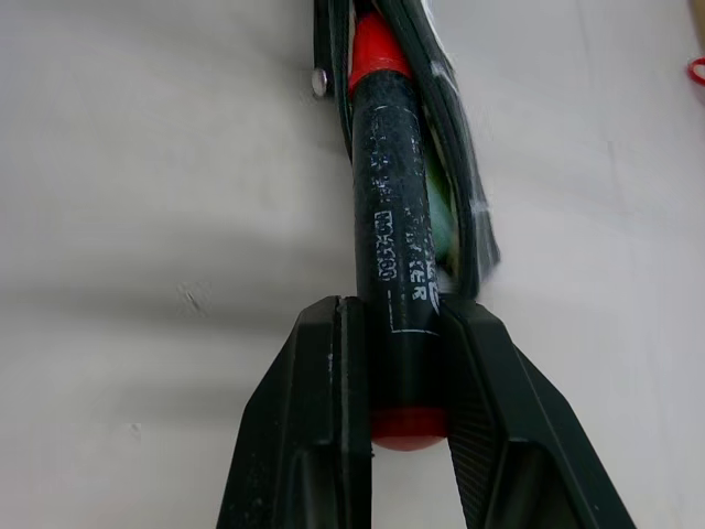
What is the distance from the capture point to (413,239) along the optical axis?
0.094m

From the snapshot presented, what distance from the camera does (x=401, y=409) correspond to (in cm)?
7.7

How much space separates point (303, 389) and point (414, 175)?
60 millimetres

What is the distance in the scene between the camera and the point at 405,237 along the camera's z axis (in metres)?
0.094

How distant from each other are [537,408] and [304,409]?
33 mm

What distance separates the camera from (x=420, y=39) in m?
0.118

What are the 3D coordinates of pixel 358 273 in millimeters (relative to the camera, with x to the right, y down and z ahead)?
(2, 2, 95)

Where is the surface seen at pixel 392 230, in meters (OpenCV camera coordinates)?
(0.010, -0.007, 0.094)

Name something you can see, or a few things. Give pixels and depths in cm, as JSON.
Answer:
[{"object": "red marker", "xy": [394, 237], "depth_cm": 9.3}]

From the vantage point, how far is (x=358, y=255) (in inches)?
3.79

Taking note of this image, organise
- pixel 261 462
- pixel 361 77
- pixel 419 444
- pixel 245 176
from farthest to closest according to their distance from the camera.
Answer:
pixel 245 176 > pixel 361 77 > pixel 419 444 > pixel 261 462

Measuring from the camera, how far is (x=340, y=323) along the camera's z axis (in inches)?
3.12

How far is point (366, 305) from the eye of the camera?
0.290ft

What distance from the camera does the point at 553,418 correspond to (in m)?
0.062

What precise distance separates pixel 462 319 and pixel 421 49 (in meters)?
0.079

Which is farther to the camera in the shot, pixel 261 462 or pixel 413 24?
pixel 413 24

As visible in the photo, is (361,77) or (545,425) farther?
(361,77)
